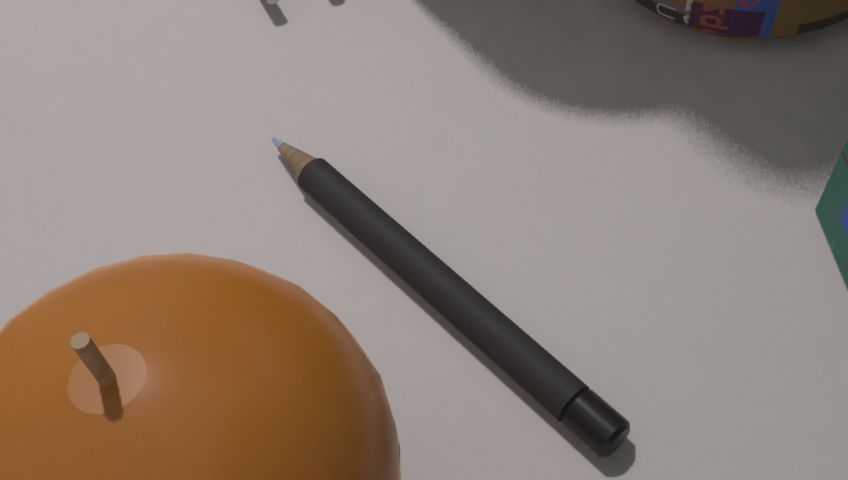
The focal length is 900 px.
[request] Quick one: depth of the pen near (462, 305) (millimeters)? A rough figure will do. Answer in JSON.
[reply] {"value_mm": 200}
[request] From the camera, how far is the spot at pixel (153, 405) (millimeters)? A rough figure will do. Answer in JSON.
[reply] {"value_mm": 122}
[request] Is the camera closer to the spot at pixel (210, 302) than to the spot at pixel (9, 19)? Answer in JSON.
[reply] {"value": true}
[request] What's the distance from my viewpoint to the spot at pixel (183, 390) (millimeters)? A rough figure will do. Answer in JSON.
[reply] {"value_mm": 124}
